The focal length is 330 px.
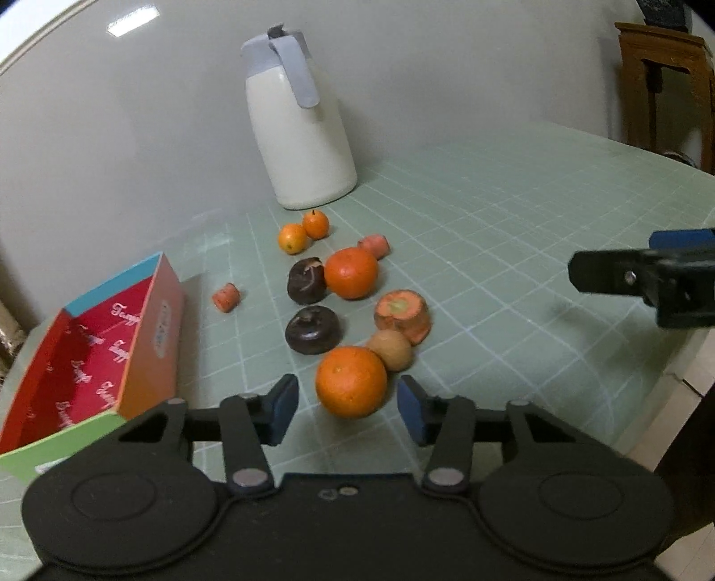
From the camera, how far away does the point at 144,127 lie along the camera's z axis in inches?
16.69

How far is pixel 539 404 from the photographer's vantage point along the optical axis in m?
0.146

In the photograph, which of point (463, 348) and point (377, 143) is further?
point (377, 143)

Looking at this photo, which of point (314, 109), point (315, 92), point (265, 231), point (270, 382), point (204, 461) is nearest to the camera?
point (204, 461)

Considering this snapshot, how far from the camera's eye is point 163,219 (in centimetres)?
51.6

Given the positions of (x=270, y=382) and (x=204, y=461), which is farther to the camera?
(x=270, y=382)

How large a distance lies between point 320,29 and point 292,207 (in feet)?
1.121

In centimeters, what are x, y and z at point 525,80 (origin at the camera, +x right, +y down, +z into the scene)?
(42.2, -53.5, 59.2)

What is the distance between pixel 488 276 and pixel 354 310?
108 mm

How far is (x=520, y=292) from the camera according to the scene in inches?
8.63

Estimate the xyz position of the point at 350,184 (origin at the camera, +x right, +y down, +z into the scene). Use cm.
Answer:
(-0.2, -17.0, 46.5)

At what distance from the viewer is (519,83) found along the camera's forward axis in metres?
0.593

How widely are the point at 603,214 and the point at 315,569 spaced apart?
15.10 inches

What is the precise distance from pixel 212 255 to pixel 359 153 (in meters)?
0.331

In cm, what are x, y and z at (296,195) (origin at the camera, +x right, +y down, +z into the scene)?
(-7.7, -14.9, 44.6)

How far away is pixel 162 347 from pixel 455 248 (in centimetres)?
26.3

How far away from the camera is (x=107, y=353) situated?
11.42 inches

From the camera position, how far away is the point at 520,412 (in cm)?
8.5

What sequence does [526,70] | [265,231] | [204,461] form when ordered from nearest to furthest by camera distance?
[204,461] → [265,231] → [526,70]

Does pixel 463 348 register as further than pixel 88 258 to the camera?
No

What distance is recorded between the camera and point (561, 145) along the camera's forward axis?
18.82 inches

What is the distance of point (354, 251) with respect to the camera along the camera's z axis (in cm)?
25.0

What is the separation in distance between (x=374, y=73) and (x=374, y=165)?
0.602 ft
